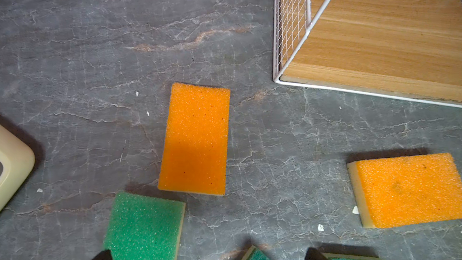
Measured along its longest side, the orange sponge located at (196,141) is about 4.5in.
To grasp the orange sponge located at (196,141), the gripper must open about 2.7in.
Of the green sponge located at (142,239) and the orange sponge located at (196,141), the camera is closer to the green sponge.
